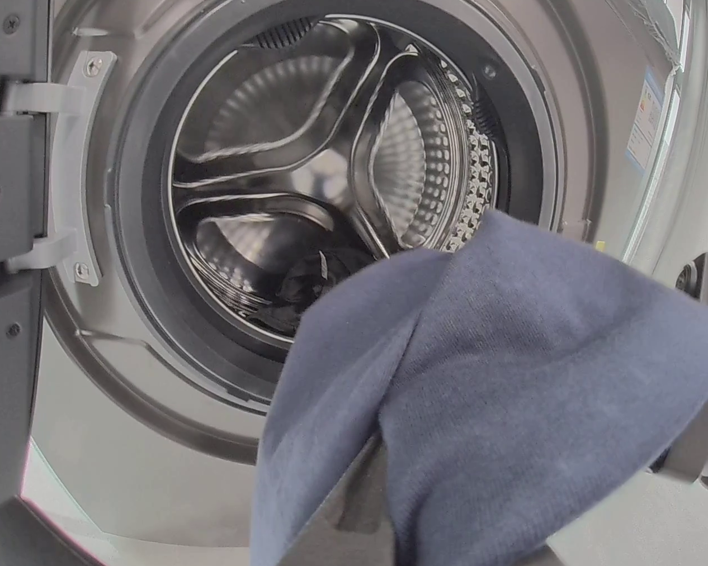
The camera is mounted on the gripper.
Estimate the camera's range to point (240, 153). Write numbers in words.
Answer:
thirty-nine centimetres
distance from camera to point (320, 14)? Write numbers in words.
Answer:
fifteen centimetres
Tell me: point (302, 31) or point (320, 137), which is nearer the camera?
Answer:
point (302, 31)
